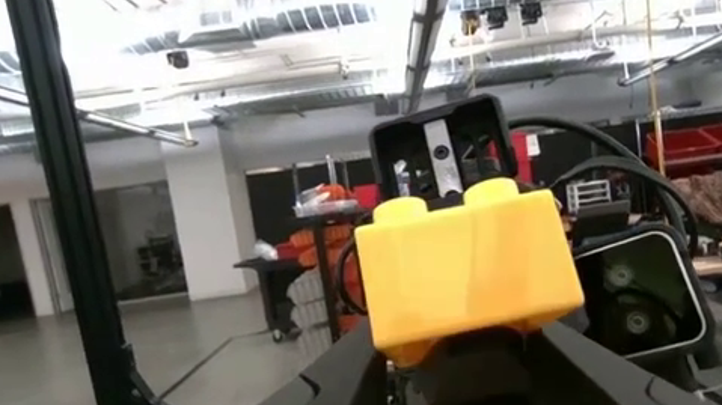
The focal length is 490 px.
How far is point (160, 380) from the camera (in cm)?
369.2
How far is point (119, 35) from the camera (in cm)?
347.9
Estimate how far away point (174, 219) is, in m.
5.330
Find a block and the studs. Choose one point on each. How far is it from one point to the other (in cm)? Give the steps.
Block: pixel (466, 262), depth ≈ 8.5 cm
Studs: pixel (492, 193), depth ≈ 8.9 cm
Difference in the image plane ≈ 1.3 cm
Depth difference = 8.9 − 8.5 = 0.4 cm
Straight-line distance = √(difference in the image plane² + depth difference²) = √(1.3² + 0.4²) = 1.4 cm
